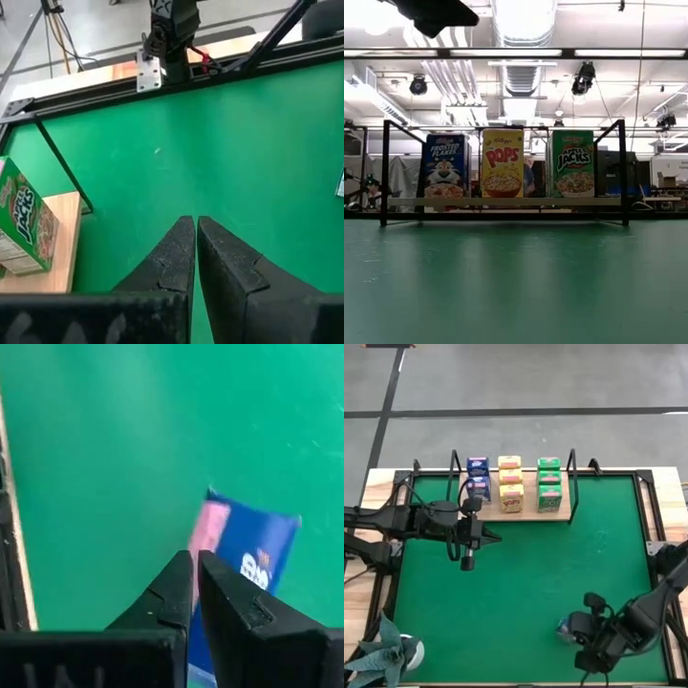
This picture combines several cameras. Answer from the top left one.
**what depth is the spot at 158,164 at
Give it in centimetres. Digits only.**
50.2

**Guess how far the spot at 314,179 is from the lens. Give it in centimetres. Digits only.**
42.7

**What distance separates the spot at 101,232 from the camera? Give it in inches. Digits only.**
16.9

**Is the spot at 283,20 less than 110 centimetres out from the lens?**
Yes.

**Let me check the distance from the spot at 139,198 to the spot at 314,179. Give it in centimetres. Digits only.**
24.8

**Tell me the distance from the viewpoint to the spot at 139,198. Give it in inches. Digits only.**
18.1

